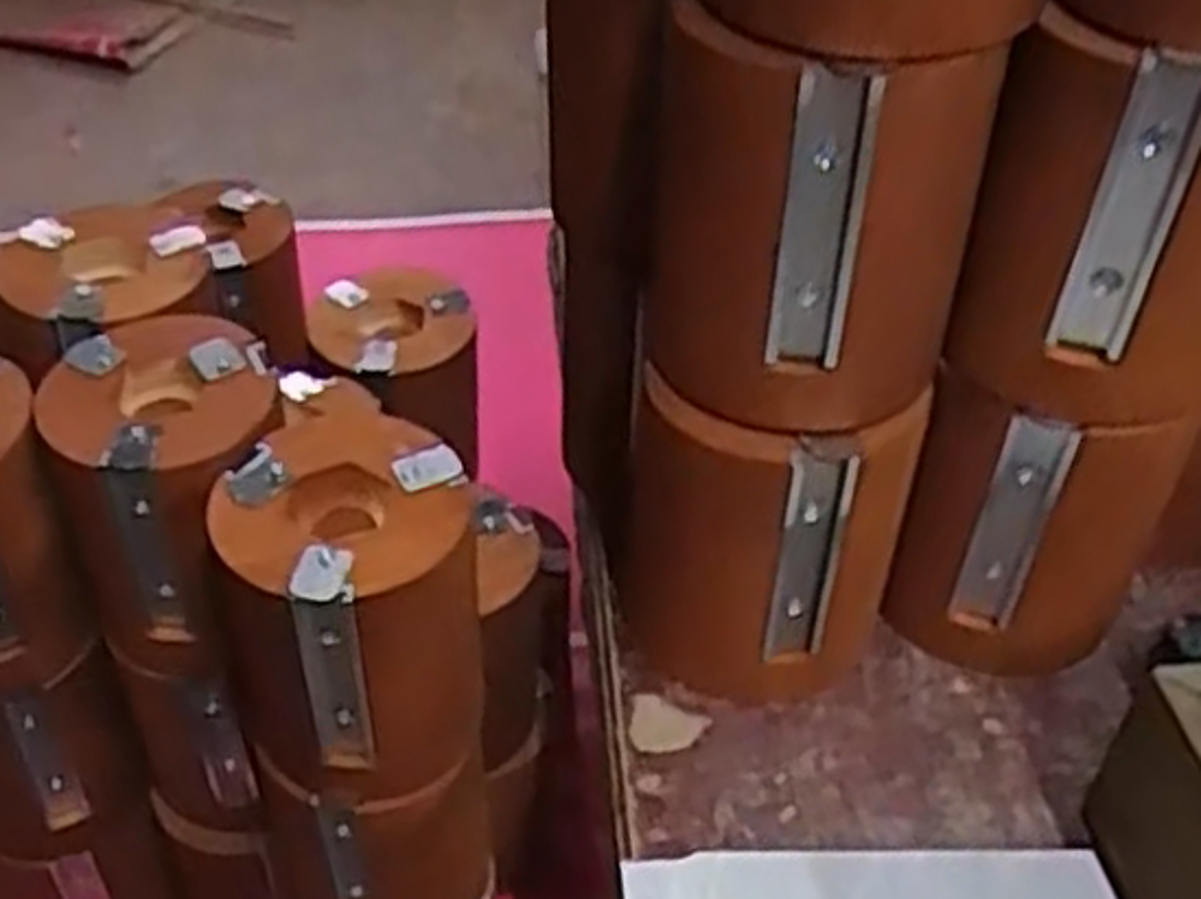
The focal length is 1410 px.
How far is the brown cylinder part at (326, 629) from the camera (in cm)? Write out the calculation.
Edge pixels: (352, 414), (352, 799)
Physical size ≈ 12.5 cm
Size in the image = 799 - 414 = 385 px
Depth = focal length × physical size / size in the image = 1410 × 12.5 / 385 = 45.8 cm
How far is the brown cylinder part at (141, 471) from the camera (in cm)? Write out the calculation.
Edge pixels: (154, 318), (157, 671)
Physical size ≈ 12.5 cm
Size in the image = √((157 - 154)² + (671 - 318)²) = 353 px
Depth = focal length × physical size / size in the image = 1410 × 12.5 / 353 = 49.9 cm
